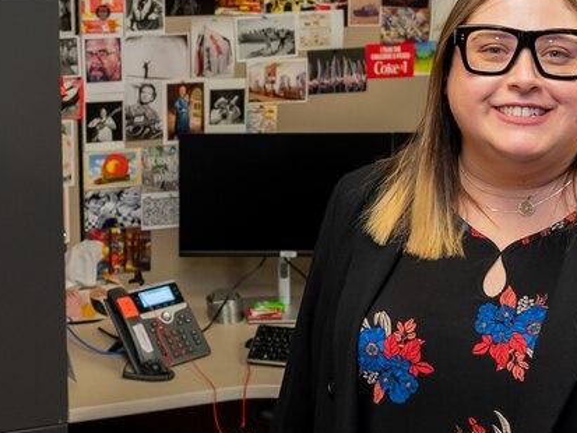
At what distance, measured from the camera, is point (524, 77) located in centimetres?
151

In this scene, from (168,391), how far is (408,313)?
4.17ft

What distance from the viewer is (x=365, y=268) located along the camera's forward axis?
164cm

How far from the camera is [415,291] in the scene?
5.22 feet

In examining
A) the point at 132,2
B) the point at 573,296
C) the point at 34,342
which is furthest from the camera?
the point at 132,2

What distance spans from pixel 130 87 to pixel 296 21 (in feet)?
1.52

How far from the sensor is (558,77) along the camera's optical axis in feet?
4.97

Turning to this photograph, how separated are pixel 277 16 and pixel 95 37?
473mm

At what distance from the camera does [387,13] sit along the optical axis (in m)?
3.29

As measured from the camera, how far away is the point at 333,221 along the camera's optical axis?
1750 millimetres

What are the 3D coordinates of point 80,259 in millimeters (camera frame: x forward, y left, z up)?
(3131, 523, -107)

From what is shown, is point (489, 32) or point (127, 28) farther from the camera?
point (127, 28)

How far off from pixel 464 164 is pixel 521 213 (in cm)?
11

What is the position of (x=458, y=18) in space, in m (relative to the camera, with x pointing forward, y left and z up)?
(1.60, -0.22, 0.25)

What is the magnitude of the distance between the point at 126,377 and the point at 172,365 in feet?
0.40

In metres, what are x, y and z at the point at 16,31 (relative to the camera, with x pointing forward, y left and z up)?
(2.35, 0.52, 0.35)

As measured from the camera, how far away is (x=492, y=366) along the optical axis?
1.52 meters

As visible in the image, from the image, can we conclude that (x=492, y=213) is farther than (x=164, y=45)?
No

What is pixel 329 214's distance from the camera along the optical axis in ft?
5.79

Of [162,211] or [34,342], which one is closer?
[34,342]

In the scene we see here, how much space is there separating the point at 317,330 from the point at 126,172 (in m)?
1.51

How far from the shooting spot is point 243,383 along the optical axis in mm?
2792

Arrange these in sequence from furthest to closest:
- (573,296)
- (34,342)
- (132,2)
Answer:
(132,2)
(34,342)
(573,296)
